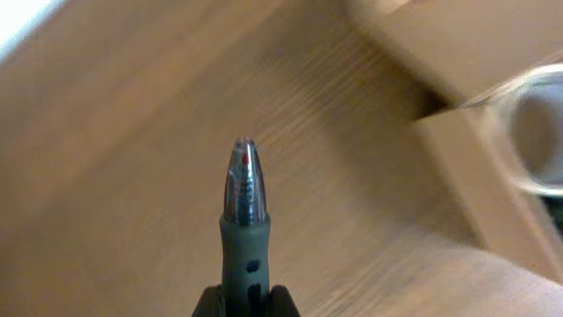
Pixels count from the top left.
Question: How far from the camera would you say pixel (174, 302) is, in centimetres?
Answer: Pixel (174, 302) sits about 35.8 cm away.

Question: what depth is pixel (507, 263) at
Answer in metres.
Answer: 0.347 m.

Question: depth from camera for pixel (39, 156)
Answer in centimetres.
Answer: The depth is 36.7 cm.

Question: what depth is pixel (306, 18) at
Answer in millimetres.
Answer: Approximately 359 mm.

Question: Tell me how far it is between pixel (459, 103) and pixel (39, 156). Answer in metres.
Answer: ~0.385 m

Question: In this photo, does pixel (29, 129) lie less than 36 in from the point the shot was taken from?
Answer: Yep

